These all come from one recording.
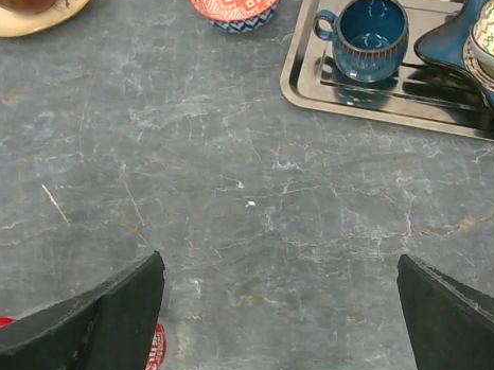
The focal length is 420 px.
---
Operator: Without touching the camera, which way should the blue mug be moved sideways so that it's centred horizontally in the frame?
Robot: left
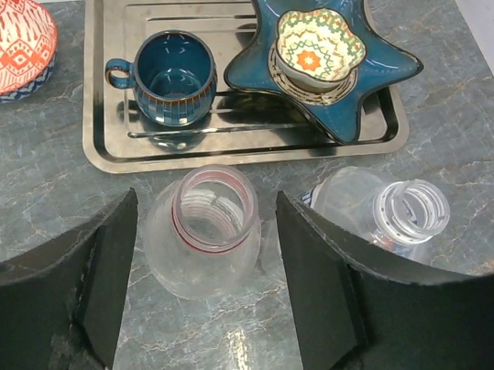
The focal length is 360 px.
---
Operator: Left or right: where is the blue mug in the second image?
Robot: left
